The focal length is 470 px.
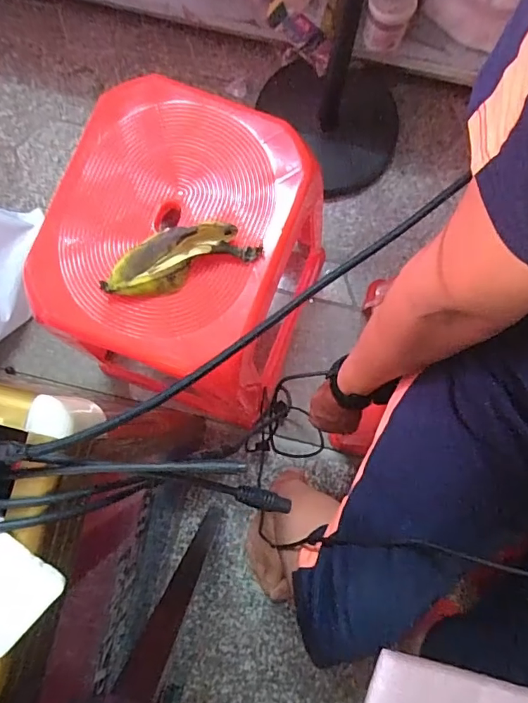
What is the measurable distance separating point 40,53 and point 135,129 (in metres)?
0.790

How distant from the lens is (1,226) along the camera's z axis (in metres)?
0.862

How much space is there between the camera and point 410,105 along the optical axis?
1.041 m

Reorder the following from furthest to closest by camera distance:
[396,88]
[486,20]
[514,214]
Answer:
[396,88], [486,20], [514,214]

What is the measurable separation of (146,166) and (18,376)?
0.634 metres

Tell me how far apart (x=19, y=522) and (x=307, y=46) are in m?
1.039

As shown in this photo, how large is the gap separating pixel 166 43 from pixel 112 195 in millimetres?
754

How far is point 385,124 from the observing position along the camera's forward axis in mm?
1083

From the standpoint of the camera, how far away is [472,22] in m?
0.903

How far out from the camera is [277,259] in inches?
20.81

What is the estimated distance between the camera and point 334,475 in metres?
0.960

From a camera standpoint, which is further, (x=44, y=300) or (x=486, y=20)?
(x=486, y=20)

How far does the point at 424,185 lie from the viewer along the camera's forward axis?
1.028 metres

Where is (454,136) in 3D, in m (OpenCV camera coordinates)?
(0.413, -0.466, 1.031)

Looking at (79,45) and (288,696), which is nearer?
(288,696)

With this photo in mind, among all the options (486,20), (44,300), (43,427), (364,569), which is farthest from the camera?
(486,20)

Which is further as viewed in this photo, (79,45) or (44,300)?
(79,45)

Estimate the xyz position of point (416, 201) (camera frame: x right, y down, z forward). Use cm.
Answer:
(33.3, -32.7, 103.6)

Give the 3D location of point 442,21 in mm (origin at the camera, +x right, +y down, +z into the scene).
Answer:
(339, -627, 907)

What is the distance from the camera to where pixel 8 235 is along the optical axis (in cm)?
87.4

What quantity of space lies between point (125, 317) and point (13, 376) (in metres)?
0.598

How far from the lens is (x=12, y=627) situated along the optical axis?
0.233m

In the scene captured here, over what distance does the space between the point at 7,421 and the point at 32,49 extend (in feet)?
3.902
